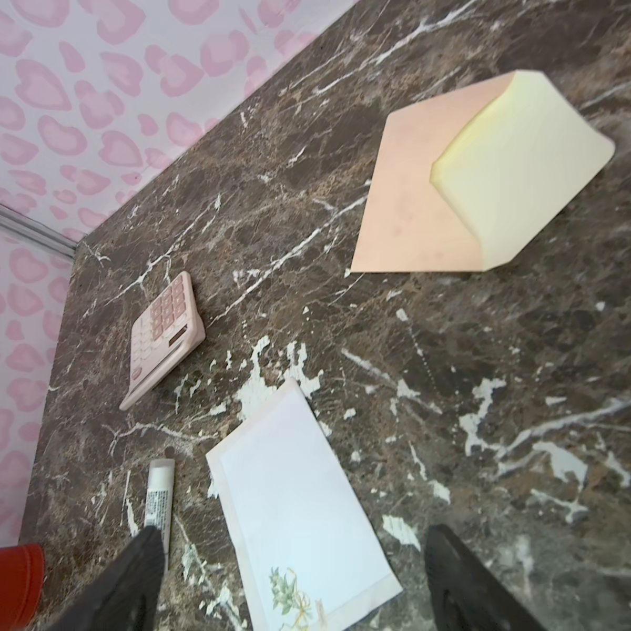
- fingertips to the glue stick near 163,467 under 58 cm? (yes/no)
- Yes
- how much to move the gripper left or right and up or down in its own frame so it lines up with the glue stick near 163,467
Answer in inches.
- Left by 5 in, down by 8 in
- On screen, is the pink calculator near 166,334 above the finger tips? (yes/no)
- Yes
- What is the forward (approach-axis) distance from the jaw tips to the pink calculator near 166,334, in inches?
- Approximately 12 in
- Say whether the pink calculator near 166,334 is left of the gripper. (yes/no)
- Yes
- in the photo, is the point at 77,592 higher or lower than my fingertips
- Lower
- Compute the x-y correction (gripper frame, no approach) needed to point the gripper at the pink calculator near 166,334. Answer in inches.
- Left by 6 in, down by 5 in
